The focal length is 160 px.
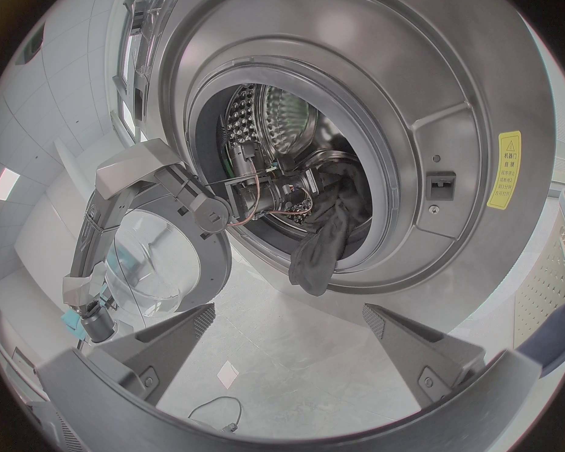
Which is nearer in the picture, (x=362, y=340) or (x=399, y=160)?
(x=399, y=160)

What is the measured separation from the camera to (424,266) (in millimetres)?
132

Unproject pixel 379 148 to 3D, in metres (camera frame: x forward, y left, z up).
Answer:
(0.090, -0.066, 0.053)

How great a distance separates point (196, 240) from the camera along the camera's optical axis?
0.347 meters

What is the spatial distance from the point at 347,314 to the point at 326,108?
45.9 centimetres

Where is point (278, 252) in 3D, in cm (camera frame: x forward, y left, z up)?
(33.3, 0.9, -5.7)

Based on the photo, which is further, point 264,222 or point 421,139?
point 264,222

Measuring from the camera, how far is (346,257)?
8.27 inches

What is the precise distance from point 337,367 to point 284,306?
11.72 inches

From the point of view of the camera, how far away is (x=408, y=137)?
7.7 centimetres

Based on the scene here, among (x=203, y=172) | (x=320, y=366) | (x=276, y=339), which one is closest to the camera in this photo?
(x=203, y=172)

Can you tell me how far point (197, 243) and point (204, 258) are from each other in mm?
46

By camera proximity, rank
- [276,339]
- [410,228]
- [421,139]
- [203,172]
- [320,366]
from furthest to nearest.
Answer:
[276,339], [320,366], [203,172], [410,228], [421,139]

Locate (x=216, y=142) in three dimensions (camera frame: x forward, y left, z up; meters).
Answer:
(0.255, 0.120, 0.152)

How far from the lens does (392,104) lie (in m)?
0.069

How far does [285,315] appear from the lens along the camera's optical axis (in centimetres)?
55.4

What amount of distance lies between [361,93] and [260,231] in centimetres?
31.1

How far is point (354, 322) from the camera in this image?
0.410 metres

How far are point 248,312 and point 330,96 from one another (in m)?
0.746

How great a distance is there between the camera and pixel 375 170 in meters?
0.102

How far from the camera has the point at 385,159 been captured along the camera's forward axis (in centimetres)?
9.4

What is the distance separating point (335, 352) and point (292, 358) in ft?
0.463
